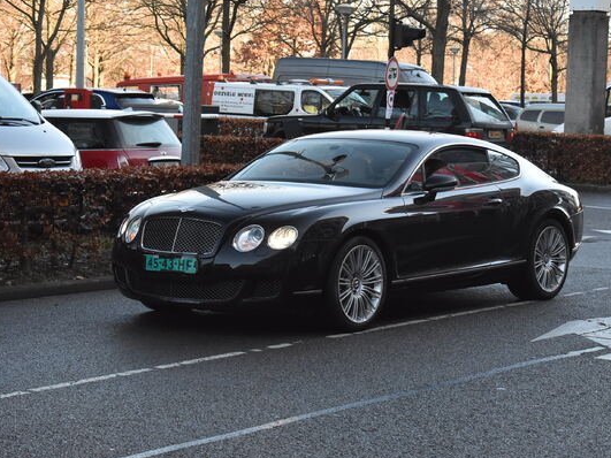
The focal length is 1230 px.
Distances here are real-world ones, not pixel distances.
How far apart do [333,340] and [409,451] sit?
294 centimetres

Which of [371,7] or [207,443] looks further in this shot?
[371,7]

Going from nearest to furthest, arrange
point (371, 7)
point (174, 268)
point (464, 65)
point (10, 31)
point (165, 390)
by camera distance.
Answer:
point (165, 390)
point (174, 268)
point (371, 7)
point (464, 65)
point (10, 31)

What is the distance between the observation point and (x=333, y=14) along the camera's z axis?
58526mm

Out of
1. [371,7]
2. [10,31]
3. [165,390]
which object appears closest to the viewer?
[165,390]

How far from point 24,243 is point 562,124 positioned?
1169 inches

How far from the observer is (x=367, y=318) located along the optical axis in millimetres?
8867

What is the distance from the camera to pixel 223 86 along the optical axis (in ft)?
111

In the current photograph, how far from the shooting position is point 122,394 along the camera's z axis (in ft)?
22.0

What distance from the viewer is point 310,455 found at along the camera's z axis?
5481 mm

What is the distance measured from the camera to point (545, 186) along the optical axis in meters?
10.7

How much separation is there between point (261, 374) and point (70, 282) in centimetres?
400

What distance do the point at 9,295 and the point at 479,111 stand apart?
14.0 meters

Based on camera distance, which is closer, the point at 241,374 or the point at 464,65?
the point at 241,374

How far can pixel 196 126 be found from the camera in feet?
48.1

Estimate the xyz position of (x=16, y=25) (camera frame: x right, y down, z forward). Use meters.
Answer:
(-15.74, -11.07, 67.46)

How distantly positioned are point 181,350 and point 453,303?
10.4 ft

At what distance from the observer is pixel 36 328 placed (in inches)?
350

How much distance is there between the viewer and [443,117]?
22458 millimetres

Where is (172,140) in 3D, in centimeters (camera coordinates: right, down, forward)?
(-178, -118, 1650)

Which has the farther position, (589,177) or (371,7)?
(371,7)

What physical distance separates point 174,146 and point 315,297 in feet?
27.1

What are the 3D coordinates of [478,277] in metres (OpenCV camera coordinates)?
(1.39, 0.39, 9.90)
